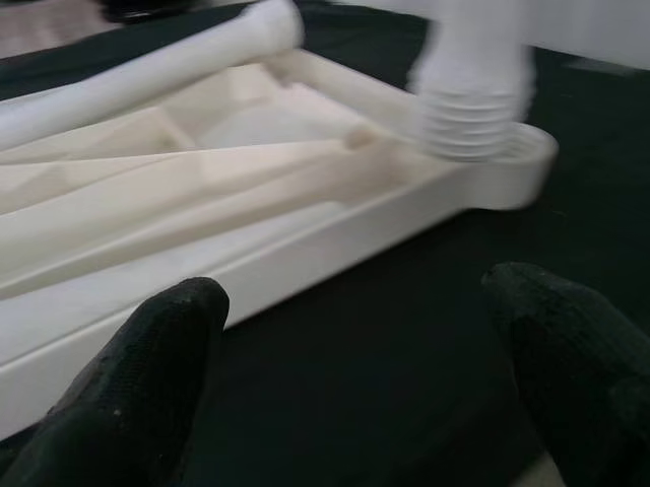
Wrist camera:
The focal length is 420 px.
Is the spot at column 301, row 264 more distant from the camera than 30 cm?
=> no
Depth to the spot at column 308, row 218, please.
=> ~18.9 cm
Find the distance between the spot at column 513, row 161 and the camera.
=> ~21.8 cm
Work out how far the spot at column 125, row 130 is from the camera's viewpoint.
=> ~32.4 cm
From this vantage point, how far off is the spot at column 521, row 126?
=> ~23.5 cm
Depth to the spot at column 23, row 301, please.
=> ~15.7 cm
